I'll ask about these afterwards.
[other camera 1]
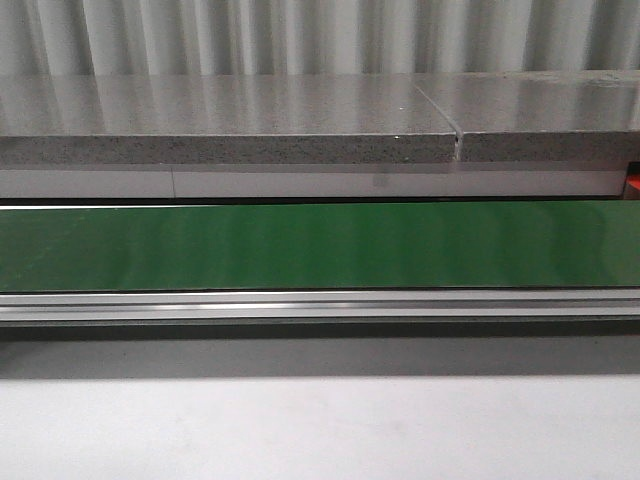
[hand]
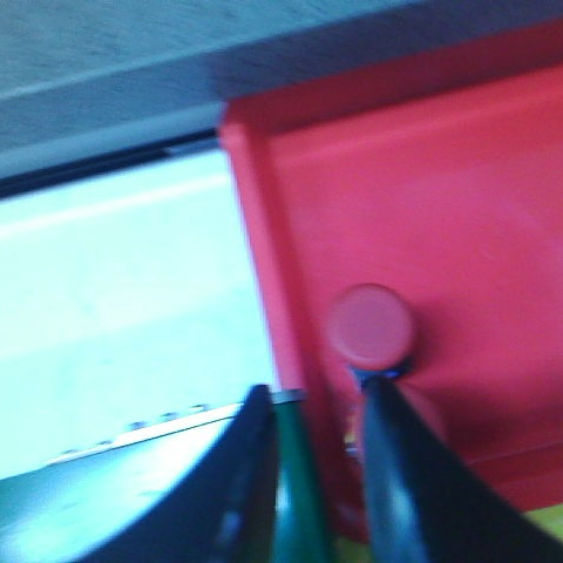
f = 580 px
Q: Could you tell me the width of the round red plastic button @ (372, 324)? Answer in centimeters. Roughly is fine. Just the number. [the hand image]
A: 4
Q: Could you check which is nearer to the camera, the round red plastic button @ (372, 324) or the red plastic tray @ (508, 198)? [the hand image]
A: round red plastic button
